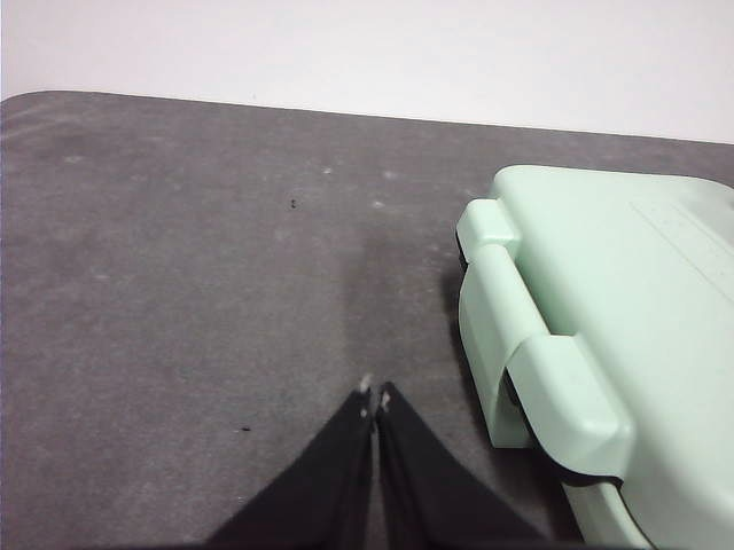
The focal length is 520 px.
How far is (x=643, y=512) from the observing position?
164 millimetres

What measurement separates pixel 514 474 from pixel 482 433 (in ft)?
0.082

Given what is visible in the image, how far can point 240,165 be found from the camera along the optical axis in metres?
0.503

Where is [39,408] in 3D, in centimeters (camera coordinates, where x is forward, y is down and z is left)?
(24.5, 6.2, 15.7)

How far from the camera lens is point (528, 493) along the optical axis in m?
0.233

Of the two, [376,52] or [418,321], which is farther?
[376,52]

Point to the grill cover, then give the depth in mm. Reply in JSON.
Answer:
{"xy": [619, 331], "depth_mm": 198}

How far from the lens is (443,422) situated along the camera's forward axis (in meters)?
0.263

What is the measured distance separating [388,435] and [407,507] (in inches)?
0.74

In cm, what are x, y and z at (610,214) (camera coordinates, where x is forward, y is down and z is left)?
(28.5, -3.3, -12.8)

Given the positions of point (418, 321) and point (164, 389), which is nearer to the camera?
point (164, 389)

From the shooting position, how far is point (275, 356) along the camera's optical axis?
0.289 metres

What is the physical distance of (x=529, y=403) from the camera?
0.637ft

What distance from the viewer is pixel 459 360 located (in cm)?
30.2

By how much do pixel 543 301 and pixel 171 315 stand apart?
0.210 metres

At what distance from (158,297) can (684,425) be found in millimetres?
281

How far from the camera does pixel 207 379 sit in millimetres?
270

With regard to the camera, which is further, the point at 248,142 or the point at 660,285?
the point at 248,142
